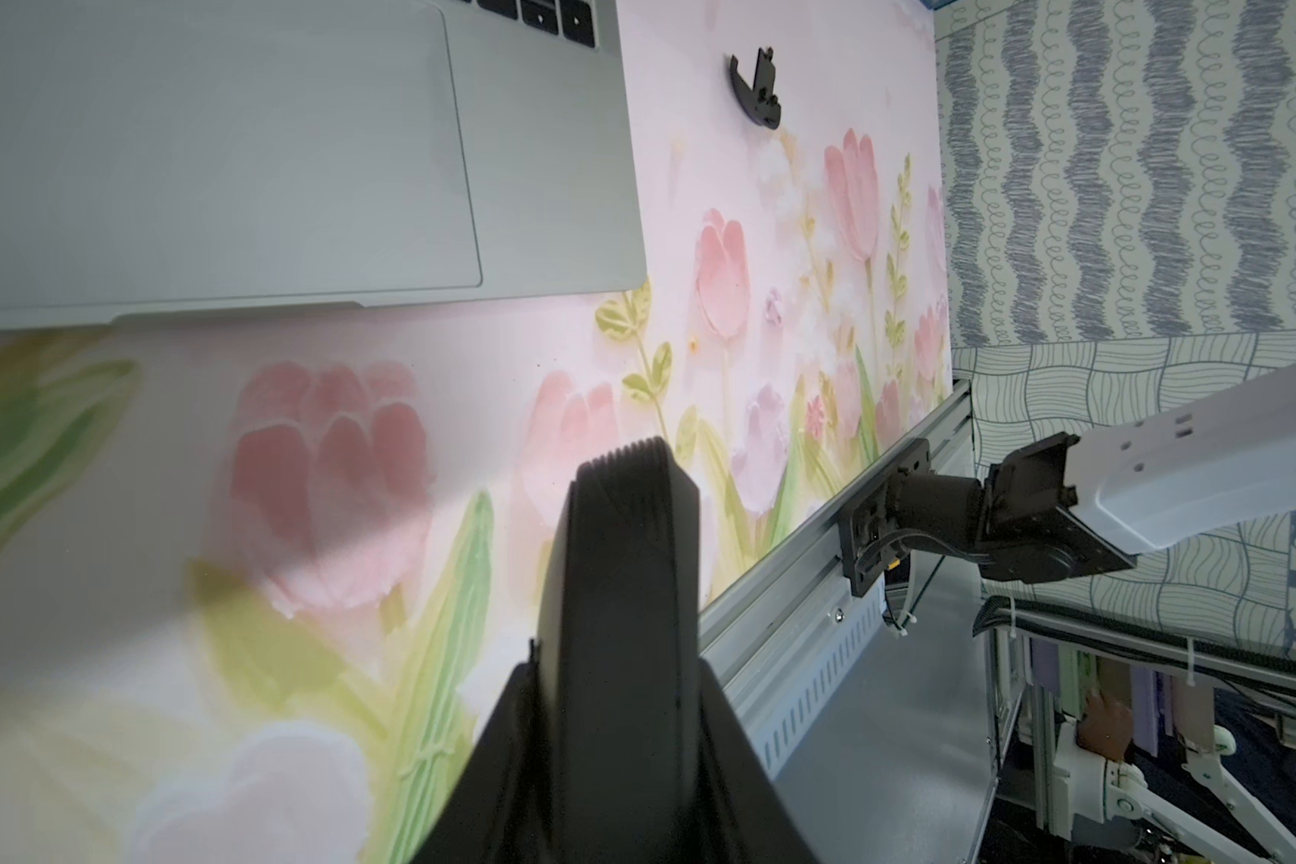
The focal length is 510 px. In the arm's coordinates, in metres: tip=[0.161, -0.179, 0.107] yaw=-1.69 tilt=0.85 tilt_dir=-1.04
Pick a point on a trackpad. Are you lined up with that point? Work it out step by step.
Trackpad: at (209, 155)
Going straight down, the gripper lands at: (408, 563)
Error right in the image ≈ -0.053 m
Error up in the image ≈ 0.109 m
Image right, in the arm's axes = (cos(yaw), sin(yaw)) = (cos(-1.69), sin(-1.69)) = (-0.119, -0.993)
Image up, in the arm's axes = (-sin(yaw), cos(yaw)) = (0.993, -0.119)
Move = error right · image right + error up · image up = -0.053 · (-0.119, -0.993) + 0.109 · (0.993, -0.119) = (0.115, 0.040) m
New position = tip + move = (0.161, -0.179) + (0.115, 0.040) = (0.276, -0.139) m
Distance to move = √(0.115² + 0.040²) = 0.122 m
Lined up (within 0.02 m)? 0.122 ≥ 0.02, so no
